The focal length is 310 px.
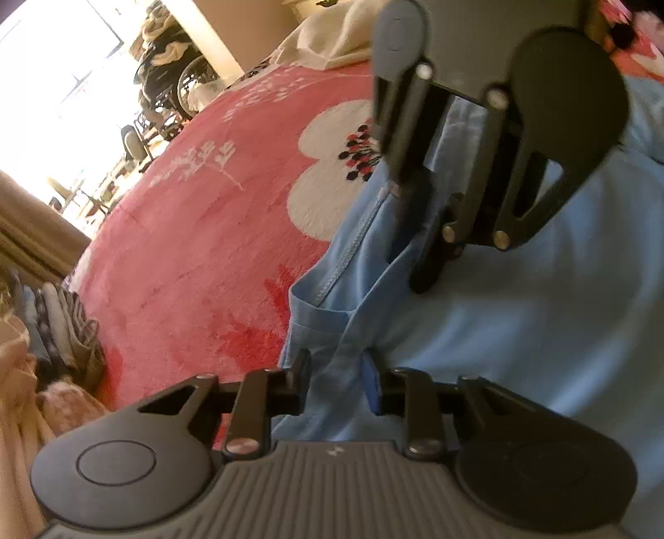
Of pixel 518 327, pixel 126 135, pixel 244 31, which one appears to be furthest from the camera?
pixel 126 135

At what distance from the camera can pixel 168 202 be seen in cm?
34.9

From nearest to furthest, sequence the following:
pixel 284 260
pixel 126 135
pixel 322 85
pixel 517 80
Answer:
pixel 517 80, pixel 284 260, pixel 322 85, pixel 126 135

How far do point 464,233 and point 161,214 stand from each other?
35.8cm

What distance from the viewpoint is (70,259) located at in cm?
98.0

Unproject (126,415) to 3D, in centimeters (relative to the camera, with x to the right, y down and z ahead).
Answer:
(-5.3, 3.4, 6.1)

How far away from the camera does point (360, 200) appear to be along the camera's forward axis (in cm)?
20.9

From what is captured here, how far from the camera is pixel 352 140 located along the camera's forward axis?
0.834ft

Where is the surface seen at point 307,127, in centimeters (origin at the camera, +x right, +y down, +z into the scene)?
(-2.8, -16.6, 29.9)

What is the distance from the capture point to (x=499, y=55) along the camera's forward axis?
73 mm

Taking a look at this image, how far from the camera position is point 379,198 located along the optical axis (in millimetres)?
198

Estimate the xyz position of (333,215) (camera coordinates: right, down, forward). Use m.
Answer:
(0.000, -0.049, 0.218)

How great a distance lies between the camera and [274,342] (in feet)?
0.608

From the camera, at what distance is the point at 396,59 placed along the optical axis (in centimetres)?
11.2

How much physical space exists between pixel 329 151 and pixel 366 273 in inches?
5.74

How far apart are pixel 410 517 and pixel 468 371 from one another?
0.324 ft

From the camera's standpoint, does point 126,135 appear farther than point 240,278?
Yes

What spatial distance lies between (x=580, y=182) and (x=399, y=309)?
0.340 feet

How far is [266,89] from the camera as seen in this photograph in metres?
0.408

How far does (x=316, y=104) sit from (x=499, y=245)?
0.304m

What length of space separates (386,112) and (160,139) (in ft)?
7.132

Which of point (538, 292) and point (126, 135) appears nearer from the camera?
point (538, 292)

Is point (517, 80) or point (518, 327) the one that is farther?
point (518, 327)
